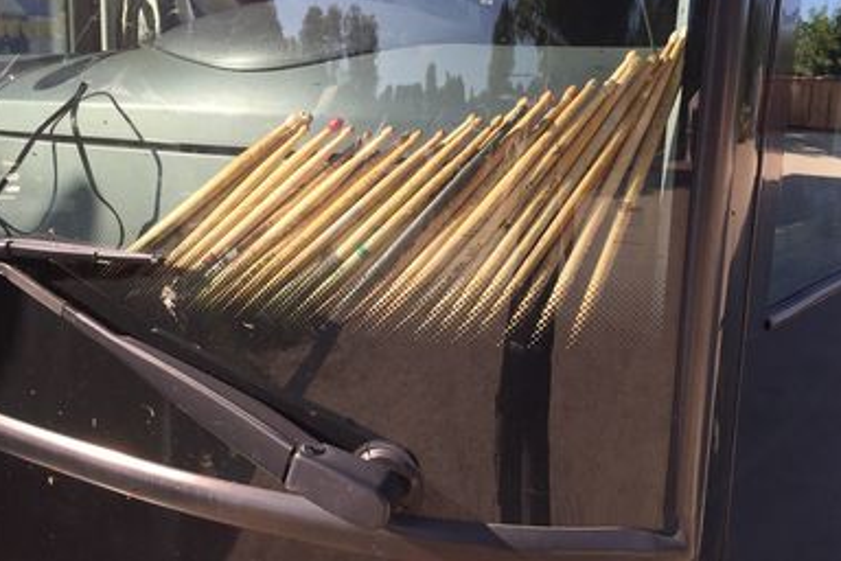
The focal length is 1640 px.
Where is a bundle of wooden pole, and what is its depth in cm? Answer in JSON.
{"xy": [432, 213], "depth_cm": 189.5}
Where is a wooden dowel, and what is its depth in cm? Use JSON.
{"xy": [625, 209], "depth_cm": 181.6}
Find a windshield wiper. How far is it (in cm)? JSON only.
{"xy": [252, 426], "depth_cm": 188.7}
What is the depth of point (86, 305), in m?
2.045
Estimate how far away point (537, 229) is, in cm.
184.4
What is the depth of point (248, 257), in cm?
199.4
